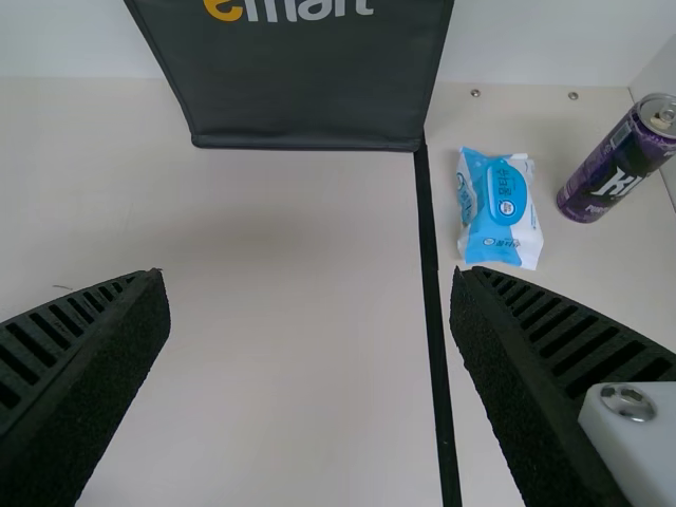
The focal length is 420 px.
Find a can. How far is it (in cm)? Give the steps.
Location: (639, 145)
Edge pixels: (604, 138), (641, 181)
Size in the image = sqrt((641 - 604)^2 + (181 - 138)^2) = 57 px
Physical size: about 5.5 cm
Distance from the camera = focal length * physical size / size in the image = 420 * 5.5 / 57 = 40.5 cm
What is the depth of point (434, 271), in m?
0.467
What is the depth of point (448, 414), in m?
0.403
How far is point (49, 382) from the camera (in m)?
0.071
